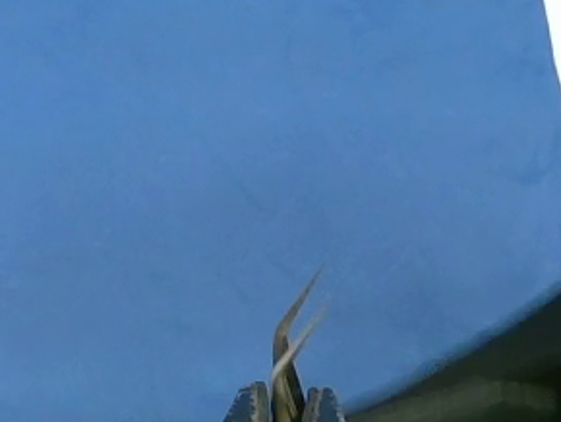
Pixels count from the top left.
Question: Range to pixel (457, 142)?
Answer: 52.2 cm

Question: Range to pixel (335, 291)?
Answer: 44.6 cm

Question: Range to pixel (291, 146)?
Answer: 45.3 cm

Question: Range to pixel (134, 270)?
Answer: 38.7 cm

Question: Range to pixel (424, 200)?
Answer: 49.7 cm

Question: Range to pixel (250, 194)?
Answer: 43.2 cm

